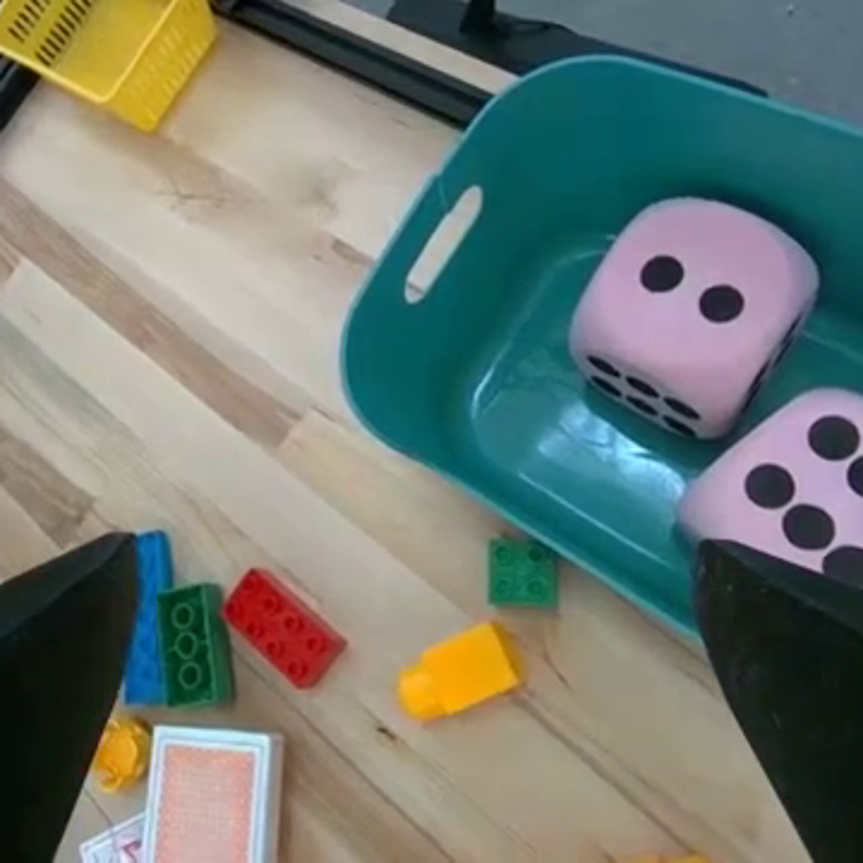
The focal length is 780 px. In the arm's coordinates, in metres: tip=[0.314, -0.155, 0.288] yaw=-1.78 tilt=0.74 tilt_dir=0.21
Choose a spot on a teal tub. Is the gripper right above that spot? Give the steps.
Teal tub: pixel (423, 363)
Where the gripper would land: (585, 649)
Offset right in the image ≈ -0.061 m
Offset up in the image ≈ 0.135 m
Image right, in the arm's axes = (cos(yaw), sin(yaw)) = (cos(-1.78), sin(-1.78)) = (-0.208, -0.978)
Image up, in the arm's axes = (-sin(yaw), cos(yaw)) = (0.978, -0.208)
Move = offset right * image right + offset up * image up = -0.061 * (-0.208, -0.978) + 0.135 * (0.978, -0.208) = (0.145, 0.032) m
New position = tip + move = (0.314, -0.155) + (0.145, 0.032) = (0.459, -0.123) m
Length of the move = sqrt(0.145^2 + 0.032^2) = 0.148 m
Lined up (within 0.02 m)? 0.148 >= 0.02, so no
